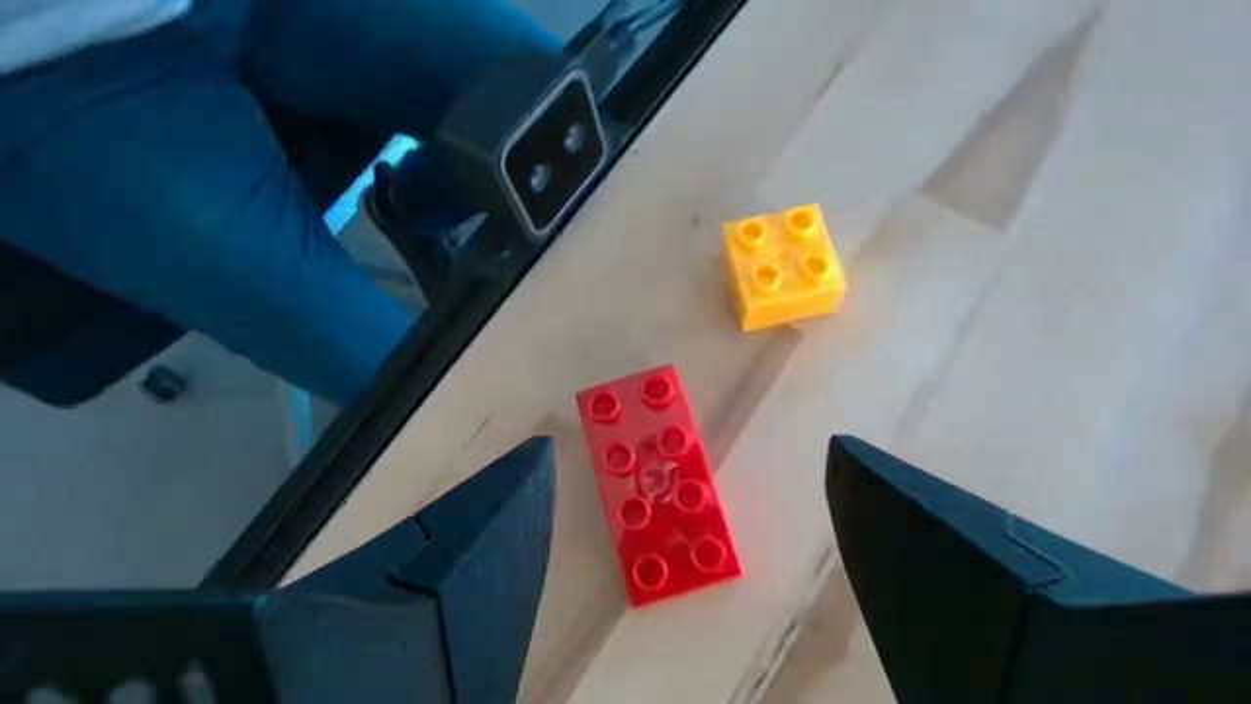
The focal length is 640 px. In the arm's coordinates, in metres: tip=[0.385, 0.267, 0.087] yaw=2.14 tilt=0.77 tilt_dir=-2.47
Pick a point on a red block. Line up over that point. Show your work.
Red block: at (659, 485)
Spot straight below the gripper: (704, 524)
Gap right in the image ≈ -0.012 m
Gap up in the image ≈ 0.011 m
Image right, in the arm's axes = (cos(yaw), sin(yaw)) = (cos(2.14), sin(2.14)) = (-0.539, 0.842)
Image up, in the arm's axes = (-sin(yaw), cos(yaw)) = (-0.842, -0.539)
Move = gap right * image right + gap up * image up = -0.012 * (-0.539, 0.842) + 0.011 * (-0.842, -0.539) = (-0.003, -0.016) m
New position = tip + move = (0.385, 0.267) + (-0.003, -0.016) = (0.382, 0.251) m
Distance to move = sqrt((-0.003)^2 + (-0.016)^2) = 0.016 m
Lined up before the move (within 0.02 m)? 0.016 < 0.02, so yes
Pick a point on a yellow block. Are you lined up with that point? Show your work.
Yellow block: at (782, 268)
Spot straight below the gripper: (704, 524)
Gap right in the image ≈ 0.027 m
Gap up in the image ≈ 0.078 m
Image right, in the arm's axes = (cos(yaw), sin(yaw)) = (cos(2.14), sin(2.14)) = (-0.539, 0.842)
Image up, in the arm's axes = (-sin(yaw), cos(yaw)) = (-0.842, -0.539)
Move = gap right * image right + gap up * image up = 0.027 * (-0.539, 0.842) + 0.078 * (-0.842, -0.539) = (-0.080, -0.019) m
New position = tip + move = (0.385, 0.267) + (-0.080, -0.019) = (0.305, 0.248) m
Distance to move = sqrt((-0.080)^2 + (-0.019)^2) = 0.082 m
Lined up (within 0.02 m)? 0.082 >= 0.02, so no
